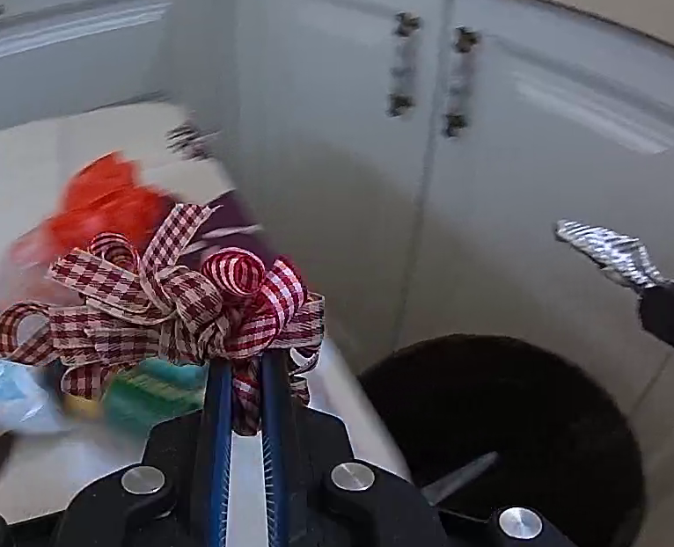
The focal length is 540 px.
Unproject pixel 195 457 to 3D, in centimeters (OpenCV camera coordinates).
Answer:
(-2.3, 3.2, 8.6)

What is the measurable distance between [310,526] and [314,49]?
695 millimetres

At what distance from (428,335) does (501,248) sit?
199mm

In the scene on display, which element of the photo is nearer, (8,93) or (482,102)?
(482,102)

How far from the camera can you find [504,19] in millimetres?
464

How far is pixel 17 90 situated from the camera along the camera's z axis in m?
0.600

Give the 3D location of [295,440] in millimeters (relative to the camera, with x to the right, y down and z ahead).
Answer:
(-7, 30, 92)

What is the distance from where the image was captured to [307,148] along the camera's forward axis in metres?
0.782

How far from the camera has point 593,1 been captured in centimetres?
36.6

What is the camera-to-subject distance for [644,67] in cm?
38.1

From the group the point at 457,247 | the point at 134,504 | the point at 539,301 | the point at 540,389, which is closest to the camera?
the point at 134,504

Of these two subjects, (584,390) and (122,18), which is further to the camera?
(122,18)

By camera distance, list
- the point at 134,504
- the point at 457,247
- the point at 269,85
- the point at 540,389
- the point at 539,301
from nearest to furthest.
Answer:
1. the point at 134,504
2. the point at 540,389
3. the point at 539,301
4. the point at 457,247
5. the point at 269,85

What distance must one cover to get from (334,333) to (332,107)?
39.9 cm

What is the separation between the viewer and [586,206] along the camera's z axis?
0.485m

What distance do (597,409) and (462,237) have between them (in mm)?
260

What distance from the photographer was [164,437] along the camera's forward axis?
93mm

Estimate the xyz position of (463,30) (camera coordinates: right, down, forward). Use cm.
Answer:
(13.1, -23.2, 48.0)

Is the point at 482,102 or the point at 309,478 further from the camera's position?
the point at 482,102

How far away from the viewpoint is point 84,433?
0.622ft

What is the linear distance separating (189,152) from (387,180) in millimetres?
352

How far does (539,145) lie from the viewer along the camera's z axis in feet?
1.635

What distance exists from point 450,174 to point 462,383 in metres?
0.235
